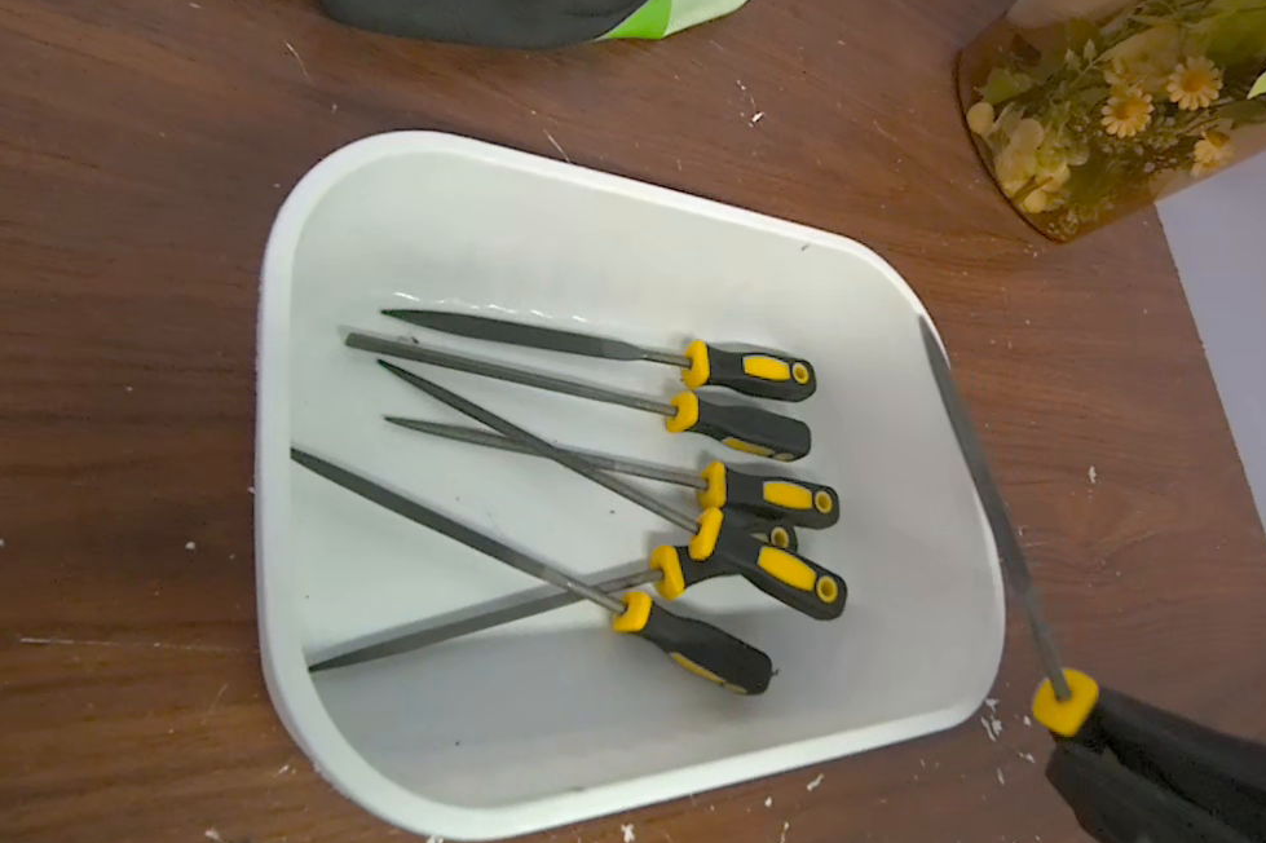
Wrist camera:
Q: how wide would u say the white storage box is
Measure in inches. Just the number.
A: 6.3
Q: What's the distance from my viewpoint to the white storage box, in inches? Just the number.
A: 10.3
